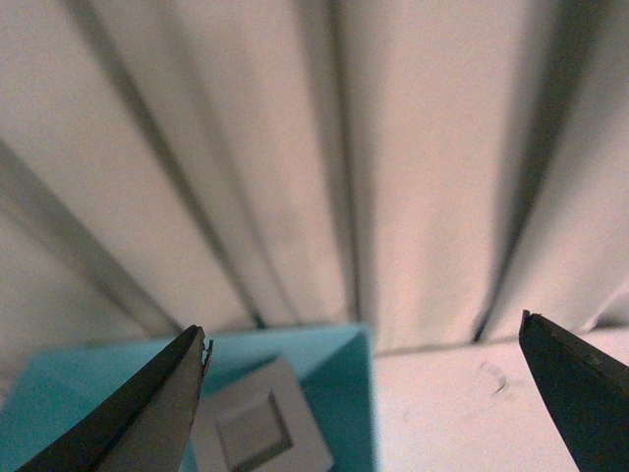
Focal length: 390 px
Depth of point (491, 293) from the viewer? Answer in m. 0.32 m.
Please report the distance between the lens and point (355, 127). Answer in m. 0.17 m.
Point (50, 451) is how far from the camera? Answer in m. 0.06 m.
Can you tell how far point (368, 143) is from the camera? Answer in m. 0.18 m.
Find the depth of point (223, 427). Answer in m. 0.30 m.
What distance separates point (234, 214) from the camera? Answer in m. 0.23 m.
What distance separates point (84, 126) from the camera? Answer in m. 0.19 m.
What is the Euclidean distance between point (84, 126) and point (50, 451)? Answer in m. 0.17 m.
